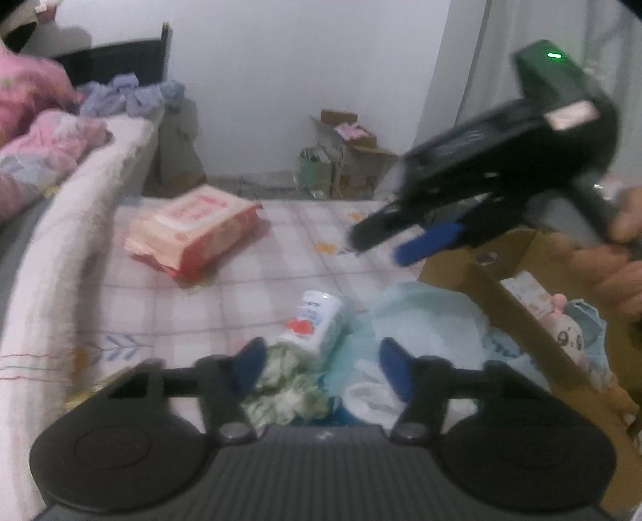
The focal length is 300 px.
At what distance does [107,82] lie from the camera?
1031 millimetres

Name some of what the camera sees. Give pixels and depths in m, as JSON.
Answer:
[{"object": "cardboard box", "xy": [522, 317], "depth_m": 0.221}, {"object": "small white tissue pack", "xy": [315, 321], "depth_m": 0.261}, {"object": "pink plush doll", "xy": [568, 337], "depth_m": 0.276}, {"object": "bag", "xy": [316, 173], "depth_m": 1.659}, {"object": "green scrunchie", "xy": [287, 391], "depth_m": 0.221}]

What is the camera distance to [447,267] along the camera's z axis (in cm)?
30.0

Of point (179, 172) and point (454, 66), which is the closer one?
point (454, 66)

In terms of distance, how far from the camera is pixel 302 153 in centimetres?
170.8

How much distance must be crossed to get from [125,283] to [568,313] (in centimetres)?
57.4

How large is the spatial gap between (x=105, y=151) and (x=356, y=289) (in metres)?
0.697

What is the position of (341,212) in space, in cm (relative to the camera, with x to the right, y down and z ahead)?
(3.3, -11.8, 56.4)

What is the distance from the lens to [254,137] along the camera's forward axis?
1.666 meters

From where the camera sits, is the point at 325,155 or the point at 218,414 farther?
the point at 325,155

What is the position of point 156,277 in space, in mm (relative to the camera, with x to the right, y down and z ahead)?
(-209, 4, 329)

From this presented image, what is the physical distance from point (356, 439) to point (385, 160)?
69.34 inches

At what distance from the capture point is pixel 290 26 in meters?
1.272

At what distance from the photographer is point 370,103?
5.427 ft

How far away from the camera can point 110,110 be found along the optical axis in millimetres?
901

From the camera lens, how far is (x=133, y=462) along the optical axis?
0.136 ft

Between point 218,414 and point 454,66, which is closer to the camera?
point 218,414

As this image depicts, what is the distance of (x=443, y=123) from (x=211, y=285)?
1609 mm
